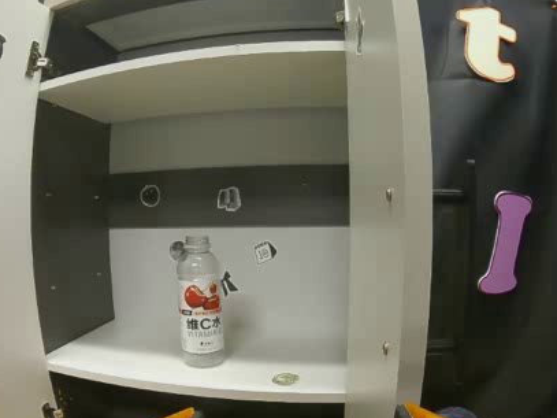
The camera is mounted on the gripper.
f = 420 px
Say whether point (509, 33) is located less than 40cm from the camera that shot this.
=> no
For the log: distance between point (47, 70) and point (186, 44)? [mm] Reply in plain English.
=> Measured in 3D, the distance from point (47, 70) to point (186, 44) is 342mm.
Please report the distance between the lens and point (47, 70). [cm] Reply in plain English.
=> In this image, the depth of point (47, 70) is roughly 53.8cm.
